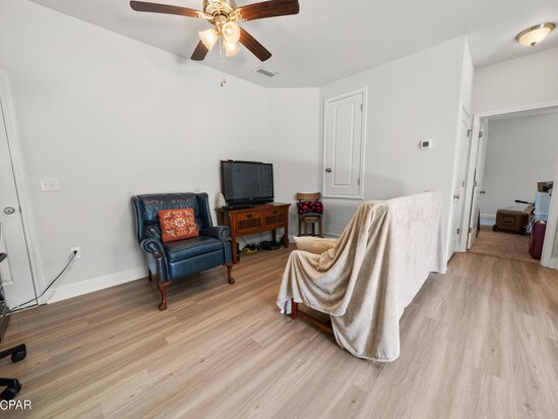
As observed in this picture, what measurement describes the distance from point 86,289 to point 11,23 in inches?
94.5

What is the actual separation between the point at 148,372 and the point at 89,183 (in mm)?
1917

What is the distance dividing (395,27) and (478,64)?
1689 mm

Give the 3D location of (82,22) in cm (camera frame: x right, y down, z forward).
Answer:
(-186, -178, 212)

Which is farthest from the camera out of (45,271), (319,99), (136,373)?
(319,99)

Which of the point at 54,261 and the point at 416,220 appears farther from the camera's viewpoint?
the point at 54,261

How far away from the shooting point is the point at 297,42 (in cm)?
244

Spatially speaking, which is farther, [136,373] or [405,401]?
[136,373]

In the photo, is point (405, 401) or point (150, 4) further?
point (150, 4)

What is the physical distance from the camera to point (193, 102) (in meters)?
2.90

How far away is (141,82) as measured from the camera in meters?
2.50

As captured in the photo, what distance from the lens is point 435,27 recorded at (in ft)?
7.12

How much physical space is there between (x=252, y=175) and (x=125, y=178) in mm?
1608

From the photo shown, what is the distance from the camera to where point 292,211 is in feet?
13.1

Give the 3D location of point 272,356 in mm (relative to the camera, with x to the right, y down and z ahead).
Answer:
(-36, 959, 1452)

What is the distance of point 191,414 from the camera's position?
1.12m

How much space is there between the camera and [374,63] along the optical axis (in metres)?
2.89

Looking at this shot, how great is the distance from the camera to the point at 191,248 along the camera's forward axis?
2.12 m

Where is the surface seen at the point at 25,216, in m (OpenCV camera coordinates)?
(-2.23, 0.06, 2.00)

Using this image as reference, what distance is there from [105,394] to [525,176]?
828cm

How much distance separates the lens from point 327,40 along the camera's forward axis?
2.40 metres

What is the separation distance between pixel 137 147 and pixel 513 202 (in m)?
8.09

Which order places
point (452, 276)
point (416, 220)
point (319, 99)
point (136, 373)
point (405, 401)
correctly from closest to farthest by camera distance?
point (405, 401), point (136, 373), point (416, 220), point (452, 276), point (319, 99)
